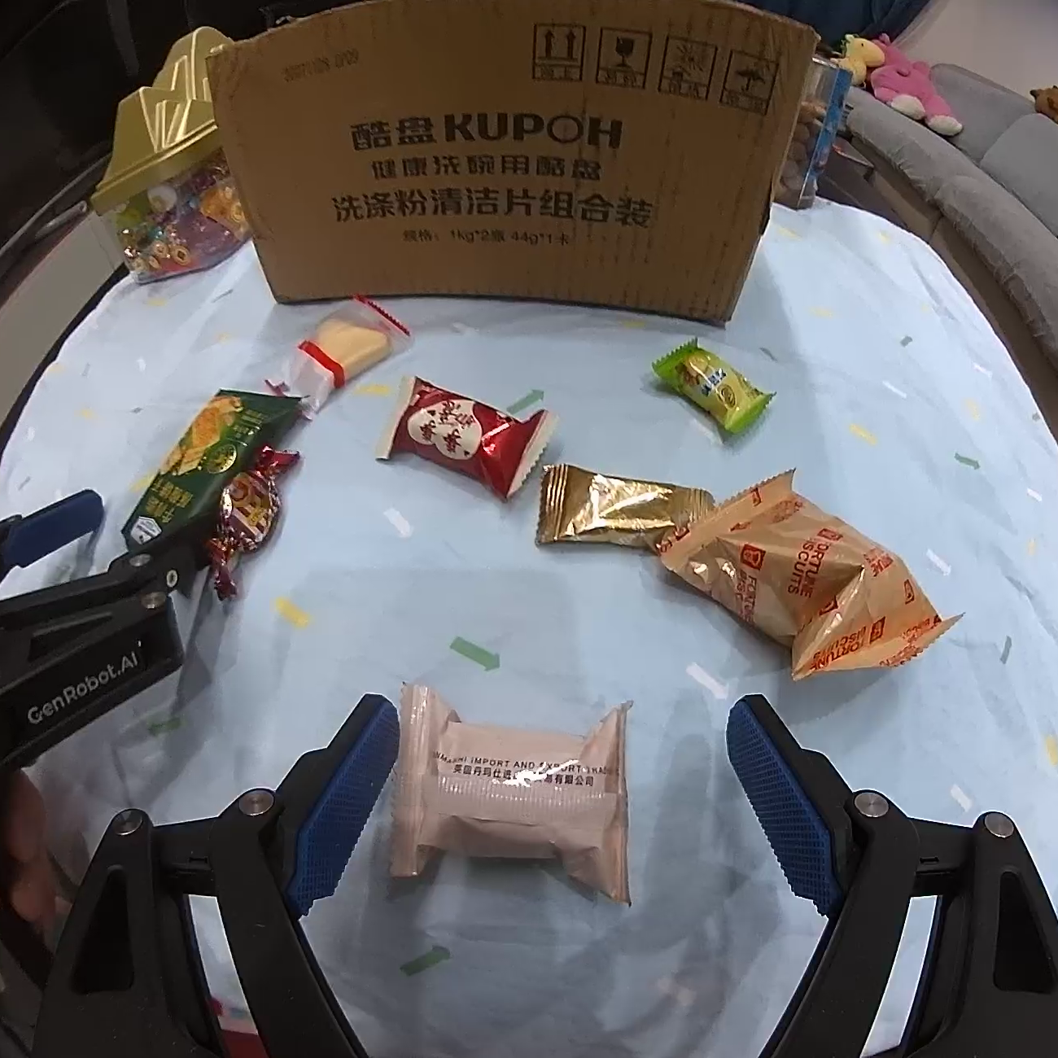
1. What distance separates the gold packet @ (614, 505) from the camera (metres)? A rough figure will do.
Around 0.16 metres
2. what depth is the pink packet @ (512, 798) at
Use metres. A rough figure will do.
Around 0.10 metres
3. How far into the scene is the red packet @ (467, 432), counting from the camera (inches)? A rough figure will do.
Around 6 inches
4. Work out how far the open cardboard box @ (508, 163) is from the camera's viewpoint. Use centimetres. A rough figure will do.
Around 14 centimetres
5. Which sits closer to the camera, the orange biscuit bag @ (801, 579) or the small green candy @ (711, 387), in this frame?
The orange biscuit bag
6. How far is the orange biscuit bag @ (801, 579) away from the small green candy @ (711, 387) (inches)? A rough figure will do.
Around 4 inches
